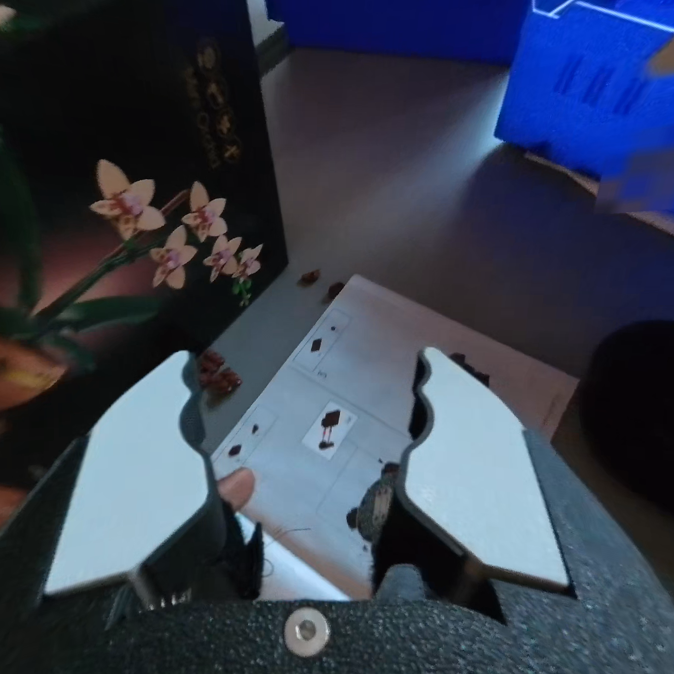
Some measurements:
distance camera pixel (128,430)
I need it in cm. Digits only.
8.3

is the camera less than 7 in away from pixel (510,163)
No

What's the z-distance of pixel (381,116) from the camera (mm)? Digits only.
417

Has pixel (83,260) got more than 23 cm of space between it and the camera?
No

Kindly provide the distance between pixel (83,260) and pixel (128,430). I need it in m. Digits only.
0.113

